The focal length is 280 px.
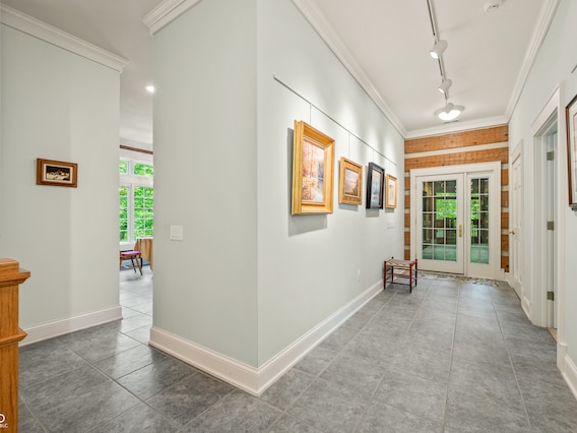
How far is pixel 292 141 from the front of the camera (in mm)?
2263

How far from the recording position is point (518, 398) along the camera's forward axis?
1.74 meters

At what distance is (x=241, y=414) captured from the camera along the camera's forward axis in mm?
1684

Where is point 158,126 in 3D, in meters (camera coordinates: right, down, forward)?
(-1.18, -0.83, 2.62)

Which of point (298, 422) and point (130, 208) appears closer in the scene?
point (298, 422)

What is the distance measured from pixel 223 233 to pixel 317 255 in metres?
0.94

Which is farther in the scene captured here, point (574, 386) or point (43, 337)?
point (43, 337)

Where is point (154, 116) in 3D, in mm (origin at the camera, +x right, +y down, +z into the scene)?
(-1234, -930, 2649)

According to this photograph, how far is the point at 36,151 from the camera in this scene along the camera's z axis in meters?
2.81

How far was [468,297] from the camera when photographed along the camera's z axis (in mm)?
3901

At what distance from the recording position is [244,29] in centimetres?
197

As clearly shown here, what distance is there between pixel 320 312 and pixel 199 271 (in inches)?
47.0

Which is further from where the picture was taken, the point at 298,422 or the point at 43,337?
the point at 43,337

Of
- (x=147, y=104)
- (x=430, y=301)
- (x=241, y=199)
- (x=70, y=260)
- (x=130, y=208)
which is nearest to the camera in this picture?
(x=241, y=199)

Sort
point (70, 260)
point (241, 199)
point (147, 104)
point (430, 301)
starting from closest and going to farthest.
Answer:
1. point (241, 199)
2. point (70, 260)
3. point (430, 301)
4. point (147, 104)

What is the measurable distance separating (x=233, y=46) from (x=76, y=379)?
8.76ft

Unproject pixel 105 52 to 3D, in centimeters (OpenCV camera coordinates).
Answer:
(-204, -183, 321)

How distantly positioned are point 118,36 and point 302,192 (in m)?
2.59

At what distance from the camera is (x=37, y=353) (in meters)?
2.51

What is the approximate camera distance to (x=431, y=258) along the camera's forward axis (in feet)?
18.6

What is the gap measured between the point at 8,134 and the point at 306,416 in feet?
11.3

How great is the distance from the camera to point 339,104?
121 inches

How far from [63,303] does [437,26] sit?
4679mm
